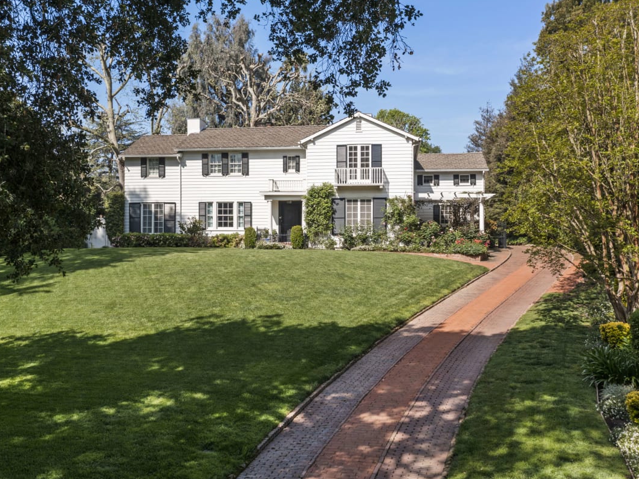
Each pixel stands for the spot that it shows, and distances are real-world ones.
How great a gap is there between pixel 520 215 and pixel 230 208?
73.8 feet

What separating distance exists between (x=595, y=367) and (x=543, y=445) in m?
3.67

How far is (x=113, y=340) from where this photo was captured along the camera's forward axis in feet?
45.1

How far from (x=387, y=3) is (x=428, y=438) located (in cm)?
760

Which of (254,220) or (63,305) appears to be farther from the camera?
(254,220)

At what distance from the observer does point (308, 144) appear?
33.0 meters

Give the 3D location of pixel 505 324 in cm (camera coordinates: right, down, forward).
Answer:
(581, 266, 1706)

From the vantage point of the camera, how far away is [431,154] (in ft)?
137

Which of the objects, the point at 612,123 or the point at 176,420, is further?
the point at 612,123

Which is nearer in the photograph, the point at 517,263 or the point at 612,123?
the point at 612,123

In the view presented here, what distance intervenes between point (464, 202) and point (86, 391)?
27791 millimetres

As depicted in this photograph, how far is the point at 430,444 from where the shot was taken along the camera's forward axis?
851 centimetres

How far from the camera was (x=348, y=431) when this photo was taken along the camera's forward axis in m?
9.01

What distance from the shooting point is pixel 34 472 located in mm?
7150

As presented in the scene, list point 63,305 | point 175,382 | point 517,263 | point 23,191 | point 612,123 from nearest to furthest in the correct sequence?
1. point 23,191
2. point 175,382
3. point 612,123
4. point 63,305
5. point 517,263

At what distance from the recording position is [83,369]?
11.5 meters

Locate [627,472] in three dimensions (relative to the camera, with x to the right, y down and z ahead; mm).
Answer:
(4082, 3090, 7320)

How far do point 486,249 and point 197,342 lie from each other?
2093 centimetres

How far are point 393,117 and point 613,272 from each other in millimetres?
51597

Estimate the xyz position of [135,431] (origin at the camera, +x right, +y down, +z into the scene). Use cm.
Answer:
(-293, 306, 853)

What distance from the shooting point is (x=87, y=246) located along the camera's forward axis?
34.2 meters

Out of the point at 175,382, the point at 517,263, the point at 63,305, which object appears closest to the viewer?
the point at 175,382

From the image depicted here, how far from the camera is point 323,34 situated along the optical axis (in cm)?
1013
